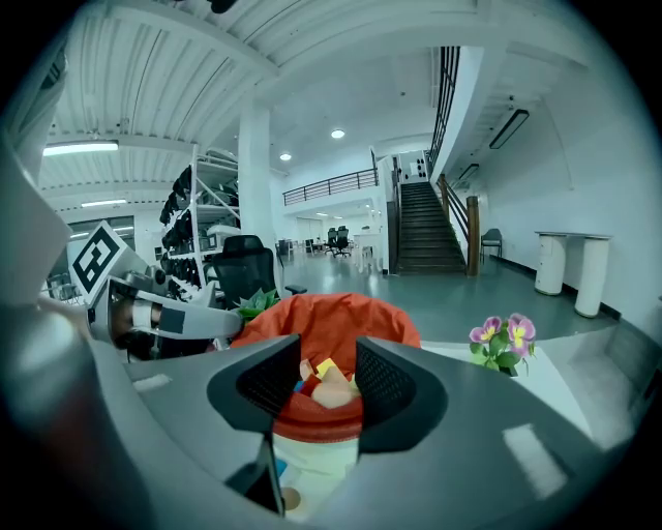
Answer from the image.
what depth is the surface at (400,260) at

Roughly 264.1 cm.

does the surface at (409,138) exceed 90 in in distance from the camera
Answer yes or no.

Yes.

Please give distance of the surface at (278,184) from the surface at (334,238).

Roughly 321.0 cm.

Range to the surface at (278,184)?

Roughly 565.8 cm.

